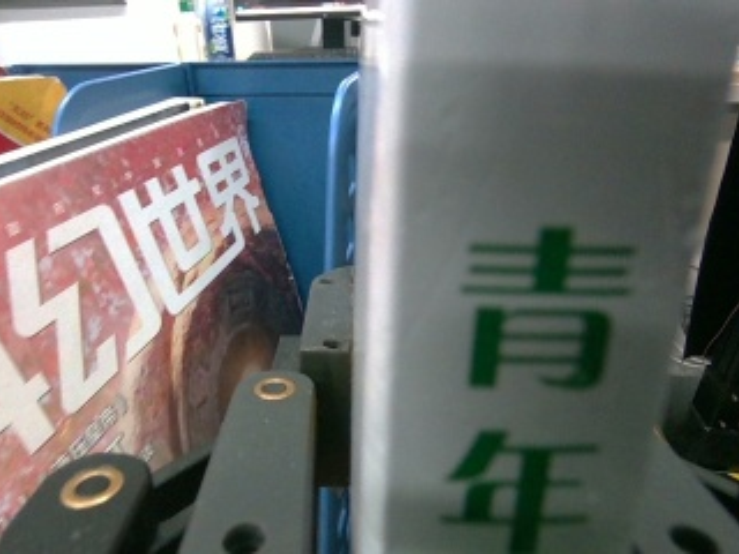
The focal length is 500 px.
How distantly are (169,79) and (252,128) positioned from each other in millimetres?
37

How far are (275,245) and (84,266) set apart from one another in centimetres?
11.0

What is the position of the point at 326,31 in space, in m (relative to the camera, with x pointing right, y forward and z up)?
(-0.142, 1.648, 0.812)

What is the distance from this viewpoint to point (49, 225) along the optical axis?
0.377 feet

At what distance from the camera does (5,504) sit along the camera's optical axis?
0.325 feet

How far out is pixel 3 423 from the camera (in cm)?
10.0

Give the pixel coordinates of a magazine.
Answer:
(532, 347)

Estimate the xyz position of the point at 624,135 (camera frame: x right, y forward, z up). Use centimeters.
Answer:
(1.7, 3.5, 1.0)

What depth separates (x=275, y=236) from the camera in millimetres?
230

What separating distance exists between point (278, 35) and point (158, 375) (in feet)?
6.355

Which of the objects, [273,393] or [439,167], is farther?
[273,393]

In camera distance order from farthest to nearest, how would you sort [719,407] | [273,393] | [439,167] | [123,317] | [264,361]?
1. [719,407]
2. [264,361]
3. [123,317]
4. [273,393]
5. [439,167]

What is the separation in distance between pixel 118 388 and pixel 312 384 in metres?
0.082

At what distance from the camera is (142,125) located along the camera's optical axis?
16.9cm

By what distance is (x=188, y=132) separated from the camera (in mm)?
172

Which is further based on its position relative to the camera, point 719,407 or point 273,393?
point 719,407

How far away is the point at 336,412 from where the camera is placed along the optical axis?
79 millimetres

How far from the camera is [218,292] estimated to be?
17.8cm
